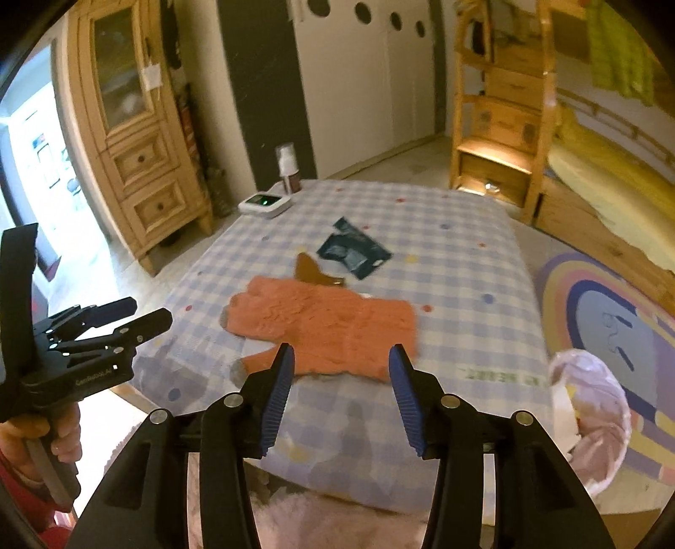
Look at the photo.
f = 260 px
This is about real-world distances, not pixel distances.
Measured point to point, point (344, 145) and point (506, 155) are 36.3 inches apart.
Between point (467, 273) and point (244, 83), the object deeper in the scene is point (244, 83).
The segment joining point (467, 273) and point (419, 148) has a length of 81.6 inches.
The estimated depth of point (506, 155) from the camera is 39.8 inches.
The z-distance from the camera to point (263, 105) is 35.2 inches.
